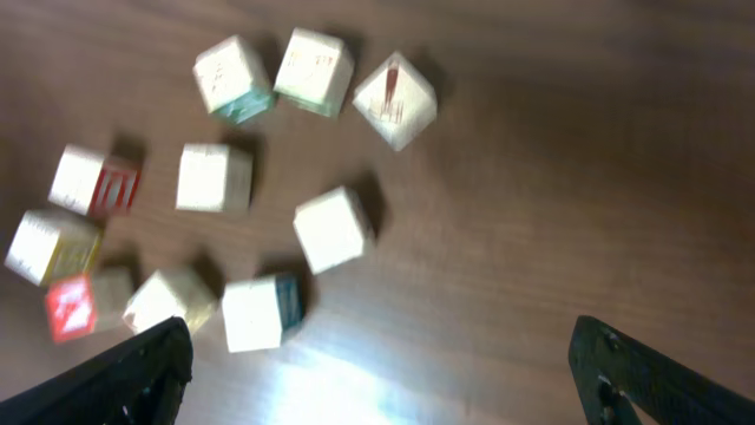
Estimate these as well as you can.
Cam view up-or-down from the gripper's centerline for the bee block at (229, 70) ... up
gripper move to the ball block at (394, 96) (L/R, U/D, F/B) (cm; positive means right and up and forward) ... [0.9, 4.4, 12.4]
the bee block at (229, 70) offset from gripper (L/R) (cm; count right as positive) ... -8.1
the bee block at (229, 70) forward distance from tips along the approach axis (cm) ... 15.1
